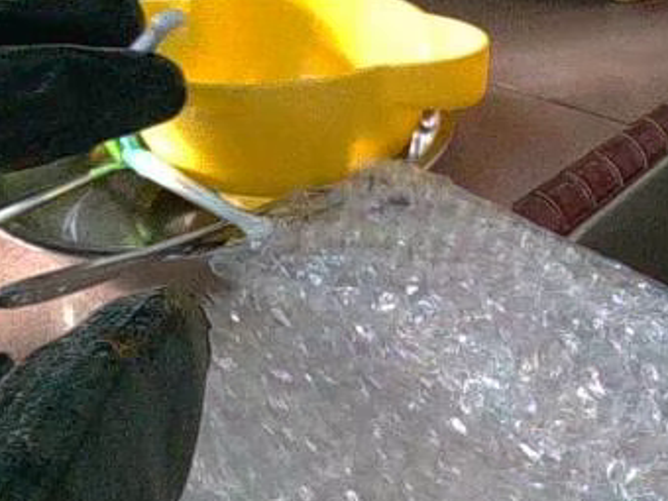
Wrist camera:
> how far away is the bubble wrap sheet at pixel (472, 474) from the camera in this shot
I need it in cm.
roughly 13.8 cm
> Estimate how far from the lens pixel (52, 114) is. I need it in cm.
roughly 19.1 cm
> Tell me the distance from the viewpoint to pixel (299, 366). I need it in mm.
roughly 171 mm
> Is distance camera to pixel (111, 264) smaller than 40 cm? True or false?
true
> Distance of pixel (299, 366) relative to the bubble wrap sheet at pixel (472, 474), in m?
roughly 0.049 m
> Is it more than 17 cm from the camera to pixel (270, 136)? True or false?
true
